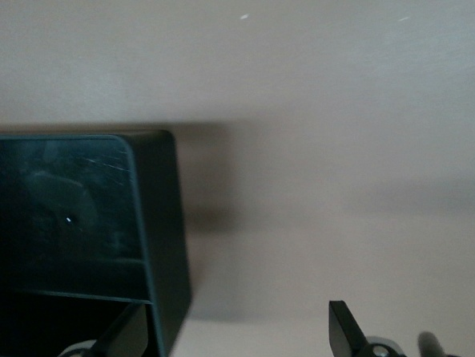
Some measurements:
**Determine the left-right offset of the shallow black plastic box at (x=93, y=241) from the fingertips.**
The left/right displacement of the shallow black plastic box at (x=93, y=241) relative to the tool tip is 187 mm to the left.

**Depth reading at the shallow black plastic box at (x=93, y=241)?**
The distance between the camera and the shallow black plastic box at (x=93, y=241) comes out to 373 mm.

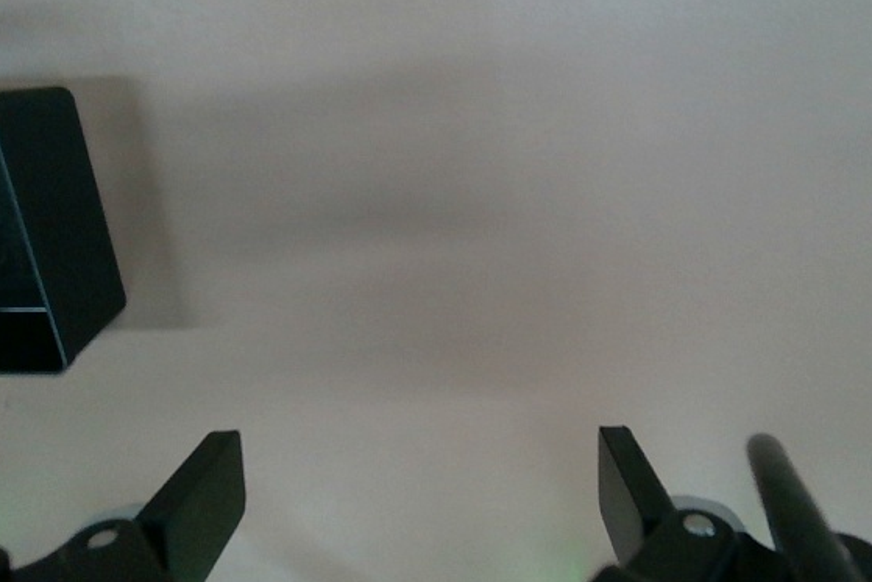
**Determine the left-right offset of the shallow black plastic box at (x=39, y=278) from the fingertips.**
The left/right displacement of the shallow black plastic box at (x=39, y=278) relative to the tool tip is 318 mm to the left.

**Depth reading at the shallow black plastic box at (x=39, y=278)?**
The distance between the camera and the shallow black plastic box at (x=39, y=278) comes out to 471 mm.

